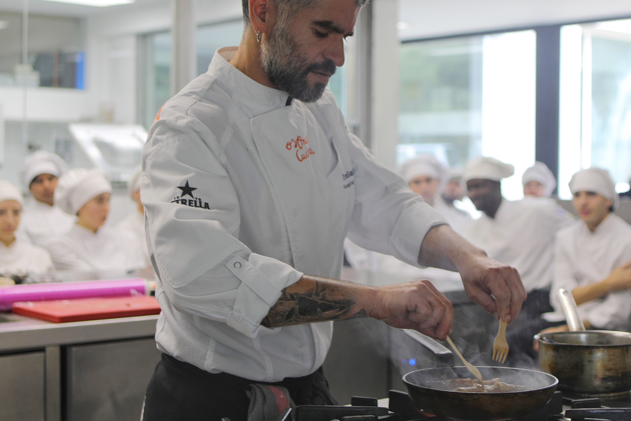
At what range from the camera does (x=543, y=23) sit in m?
8.21

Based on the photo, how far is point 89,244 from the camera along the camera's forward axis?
527cm

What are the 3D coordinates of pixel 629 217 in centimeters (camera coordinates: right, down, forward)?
(220, 5, 620)

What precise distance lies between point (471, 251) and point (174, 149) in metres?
0.54

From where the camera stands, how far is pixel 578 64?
8314mm

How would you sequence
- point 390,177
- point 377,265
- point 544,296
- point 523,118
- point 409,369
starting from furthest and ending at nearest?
point 523,118
point 377,265
point 544,296
point 409,369
point 390,177

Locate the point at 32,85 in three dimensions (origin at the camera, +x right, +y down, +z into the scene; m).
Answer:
(-1.79, -0.79, 5.79)

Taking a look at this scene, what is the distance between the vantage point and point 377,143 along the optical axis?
7014 millimetres

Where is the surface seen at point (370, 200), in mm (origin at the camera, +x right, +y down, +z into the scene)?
(109, -20, 1774)

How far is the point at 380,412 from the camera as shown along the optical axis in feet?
4.28

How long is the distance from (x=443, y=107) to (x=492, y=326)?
20.7 ft

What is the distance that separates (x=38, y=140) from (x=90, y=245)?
3.14 ft

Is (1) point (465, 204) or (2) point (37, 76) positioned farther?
(1) point (465, 204)

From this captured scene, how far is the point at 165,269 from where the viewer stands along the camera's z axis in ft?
4.44

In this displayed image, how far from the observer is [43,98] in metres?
5.83

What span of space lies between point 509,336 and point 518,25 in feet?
15.8

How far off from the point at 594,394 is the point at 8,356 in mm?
1564

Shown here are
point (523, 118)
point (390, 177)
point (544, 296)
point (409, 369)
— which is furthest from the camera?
point (523, 118)

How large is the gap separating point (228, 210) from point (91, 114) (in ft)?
15.7

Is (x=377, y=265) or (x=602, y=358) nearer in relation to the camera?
(x=602, y=358)

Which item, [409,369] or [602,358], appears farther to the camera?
[409,369]

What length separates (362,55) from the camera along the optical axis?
698 cm

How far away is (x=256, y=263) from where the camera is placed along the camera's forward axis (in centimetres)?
132
